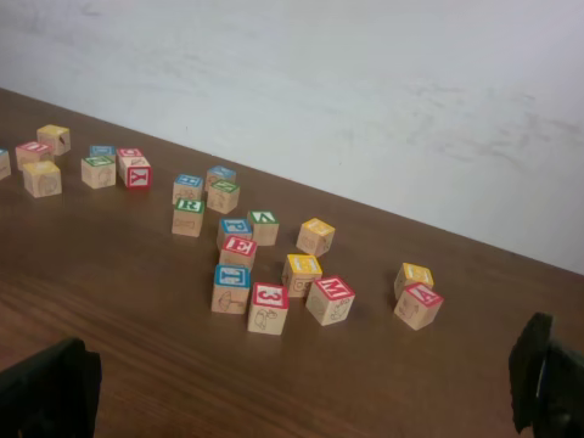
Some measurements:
<question>Find how much deeper the spot at (550, 241) is than the spot at (478, 376) in this image. Measure in inches.</question>
<answer>9 inches</answer>
<question>Find how much deeper the spot at (518, 246) is than the spot at (161, 420) in this image. Measure in inches.</question>
<answer>13 inches</answer>
<question>Find how much deeper the spot at (450, 147) is than the spot at (566, 411) in this image. Measure in inches.</question>
<answer>19 inches</answer>
<question>How far does the camera sit from the spot at (225, 65) in inches?</question>
<answer>24 inches</answer>
<question>How distant is the spot at (566, 411) from the spot at (161, 420) in inches?</question>
<answer>10 inches</answer>
<question>How far would I have to move to get from the spot at (518, 246) to the spot at (478, 376) in a straight line in inches?</question>
<answer>12 inches</answer>
